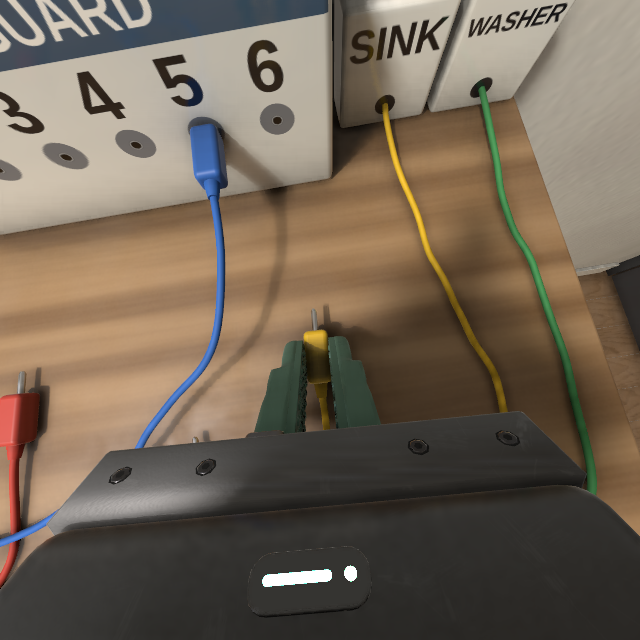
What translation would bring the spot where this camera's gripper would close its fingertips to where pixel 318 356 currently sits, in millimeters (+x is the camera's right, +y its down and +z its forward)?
(1, 1, -6)

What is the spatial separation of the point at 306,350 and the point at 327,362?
0.014 metres

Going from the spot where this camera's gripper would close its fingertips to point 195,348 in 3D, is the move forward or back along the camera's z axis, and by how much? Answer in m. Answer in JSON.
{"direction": "forward", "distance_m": 0.020}

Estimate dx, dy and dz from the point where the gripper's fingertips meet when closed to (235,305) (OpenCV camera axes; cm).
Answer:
(-5.5, -2.9, 2.5)

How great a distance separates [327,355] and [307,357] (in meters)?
0.011

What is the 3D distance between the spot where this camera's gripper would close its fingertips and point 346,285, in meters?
0.052

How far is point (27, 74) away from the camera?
0.366ft

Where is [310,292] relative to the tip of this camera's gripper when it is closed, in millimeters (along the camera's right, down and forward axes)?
(-5, -38, 24)

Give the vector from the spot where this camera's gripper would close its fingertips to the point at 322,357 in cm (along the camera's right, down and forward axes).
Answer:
(0.3, 0.1, -0.6)

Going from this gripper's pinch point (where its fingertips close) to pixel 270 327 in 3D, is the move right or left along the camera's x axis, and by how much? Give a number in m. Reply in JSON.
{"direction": "left", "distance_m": 0.031}

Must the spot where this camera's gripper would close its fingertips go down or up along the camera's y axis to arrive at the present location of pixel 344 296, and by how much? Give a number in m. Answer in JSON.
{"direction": "up", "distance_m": 0.035}

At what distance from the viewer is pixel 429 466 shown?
6.1 cm

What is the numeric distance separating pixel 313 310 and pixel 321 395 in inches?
1.93

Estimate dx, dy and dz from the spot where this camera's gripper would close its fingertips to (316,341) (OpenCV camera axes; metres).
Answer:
(-0.001, -0.007, -0.005)

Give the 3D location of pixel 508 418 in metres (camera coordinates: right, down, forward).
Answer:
(0.048, 0.025, 0.071)

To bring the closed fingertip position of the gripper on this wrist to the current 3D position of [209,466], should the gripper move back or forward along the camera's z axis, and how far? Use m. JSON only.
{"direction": "back", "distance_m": 0.096}

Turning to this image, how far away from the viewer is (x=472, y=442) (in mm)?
65

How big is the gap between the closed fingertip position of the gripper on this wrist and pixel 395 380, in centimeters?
5.3

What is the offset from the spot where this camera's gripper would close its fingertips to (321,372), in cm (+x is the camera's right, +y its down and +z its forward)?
(0.2, 0.9, -0.8)

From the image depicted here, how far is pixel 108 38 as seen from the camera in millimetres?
105
